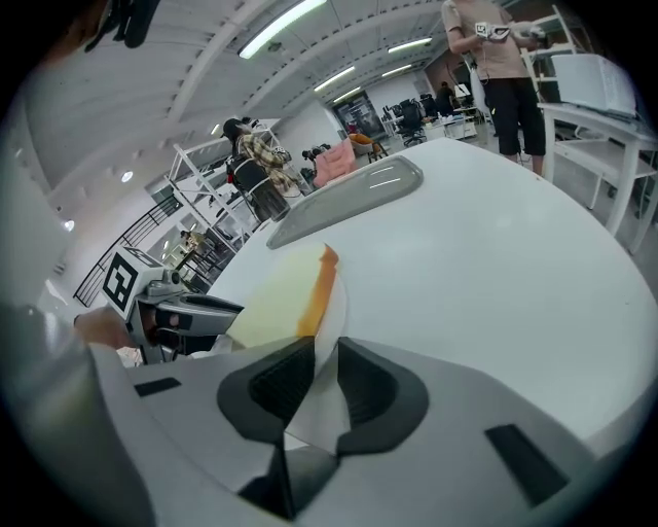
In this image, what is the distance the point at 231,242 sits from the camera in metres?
2.038

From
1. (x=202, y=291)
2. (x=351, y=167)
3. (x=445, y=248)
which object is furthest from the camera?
(x=202, y=291)

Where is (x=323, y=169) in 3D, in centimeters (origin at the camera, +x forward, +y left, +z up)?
(223.8, 7.4, 143.1)

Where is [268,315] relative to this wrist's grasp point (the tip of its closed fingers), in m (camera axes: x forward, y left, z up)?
(0.030, 0.049, 0.001)

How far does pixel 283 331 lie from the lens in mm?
119

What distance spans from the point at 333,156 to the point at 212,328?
8.735 feet

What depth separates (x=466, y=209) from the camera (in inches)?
5.26

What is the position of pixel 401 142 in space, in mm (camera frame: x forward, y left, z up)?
(3852, -2259, 3630)

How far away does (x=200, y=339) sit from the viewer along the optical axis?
0.146 metres

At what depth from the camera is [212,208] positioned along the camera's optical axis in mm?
1814

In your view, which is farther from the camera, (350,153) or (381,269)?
(350,153)

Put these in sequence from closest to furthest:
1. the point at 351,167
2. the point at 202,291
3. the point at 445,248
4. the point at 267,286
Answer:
the point at 445,248
the point at 267,286
the point at 351,167
the point at 202,291

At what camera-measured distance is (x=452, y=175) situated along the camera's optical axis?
0.185 meters

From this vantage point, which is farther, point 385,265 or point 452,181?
point 452,181

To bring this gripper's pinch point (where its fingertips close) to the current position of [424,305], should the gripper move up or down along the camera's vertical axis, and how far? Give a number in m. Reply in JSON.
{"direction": "up", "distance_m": 0.020}

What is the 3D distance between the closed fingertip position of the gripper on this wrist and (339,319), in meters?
0.028

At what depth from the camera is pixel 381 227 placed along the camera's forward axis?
0.191 m

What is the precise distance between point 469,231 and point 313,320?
0.166 meters

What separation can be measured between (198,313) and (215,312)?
0.065ft

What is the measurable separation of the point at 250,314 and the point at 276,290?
4.0 cm

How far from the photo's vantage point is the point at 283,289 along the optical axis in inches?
5.81

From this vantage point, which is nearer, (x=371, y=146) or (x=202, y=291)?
(x=371, y=146)

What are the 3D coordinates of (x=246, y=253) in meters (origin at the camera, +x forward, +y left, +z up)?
(0.495, 0.279, 0.023)

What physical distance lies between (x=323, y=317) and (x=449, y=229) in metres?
0.149

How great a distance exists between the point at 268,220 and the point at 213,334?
0.619 meters

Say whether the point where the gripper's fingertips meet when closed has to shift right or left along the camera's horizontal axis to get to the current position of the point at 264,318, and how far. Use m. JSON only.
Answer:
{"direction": "left", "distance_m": 0.053}

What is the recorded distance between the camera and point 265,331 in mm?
127
